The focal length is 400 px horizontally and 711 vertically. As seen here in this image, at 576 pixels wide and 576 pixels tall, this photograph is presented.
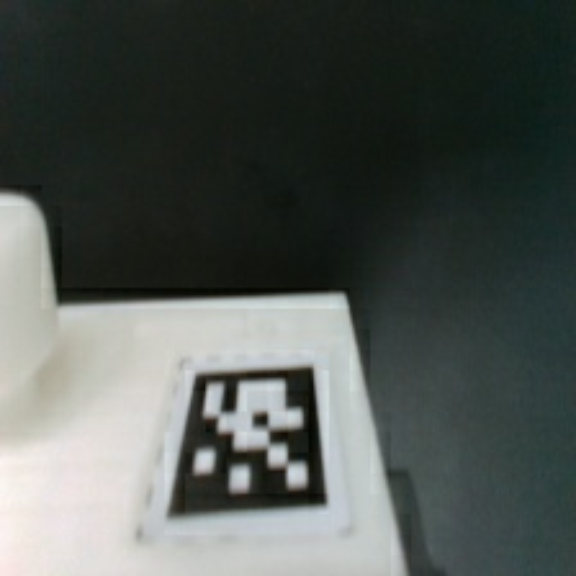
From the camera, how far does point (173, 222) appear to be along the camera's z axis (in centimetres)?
9.6

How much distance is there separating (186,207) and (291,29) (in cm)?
3.4

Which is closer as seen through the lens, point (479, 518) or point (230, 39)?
point (230, 39)

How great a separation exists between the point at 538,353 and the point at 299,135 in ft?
0.236

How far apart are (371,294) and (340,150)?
2.2cm

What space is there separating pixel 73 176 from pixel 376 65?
2.83 inches

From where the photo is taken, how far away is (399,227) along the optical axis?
0.100 m

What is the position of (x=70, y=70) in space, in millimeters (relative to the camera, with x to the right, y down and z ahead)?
(-50, -27, 89)

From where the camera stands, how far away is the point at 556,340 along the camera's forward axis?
0.108m

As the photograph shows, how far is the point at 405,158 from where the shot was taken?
0.097 meters

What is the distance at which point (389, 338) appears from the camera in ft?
0.341

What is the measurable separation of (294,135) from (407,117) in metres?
0.027

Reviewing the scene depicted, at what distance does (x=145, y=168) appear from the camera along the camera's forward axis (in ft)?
0.308

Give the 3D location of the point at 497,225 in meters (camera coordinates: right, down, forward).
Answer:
(0.051, -0.008, 0.102)

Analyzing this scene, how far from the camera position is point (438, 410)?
4.24 inches

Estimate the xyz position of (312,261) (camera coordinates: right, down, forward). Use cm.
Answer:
(0.5, -0.3, 10.0)

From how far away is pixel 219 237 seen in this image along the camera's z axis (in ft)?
0.319

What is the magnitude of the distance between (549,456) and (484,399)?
22mm

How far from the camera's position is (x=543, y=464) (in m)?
0.112
